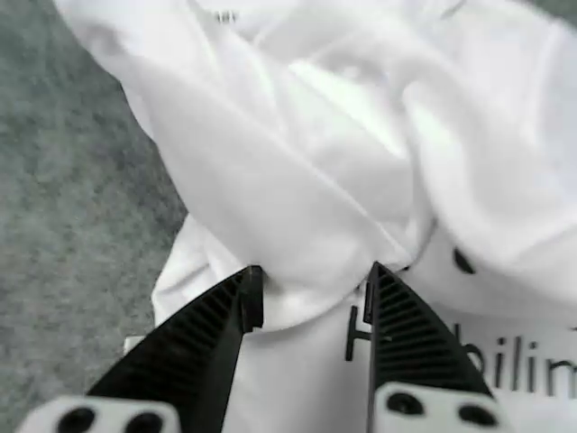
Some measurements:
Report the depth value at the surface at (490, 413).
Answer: 74 mm
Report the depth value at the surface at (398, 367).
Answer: 87 mm
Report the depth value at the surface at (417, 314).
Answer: 105 mm
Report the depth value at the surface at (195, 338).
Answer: 97 mm
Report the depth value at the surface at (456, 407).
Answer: 74 mm
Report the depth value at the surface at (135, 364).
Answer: 89 mm
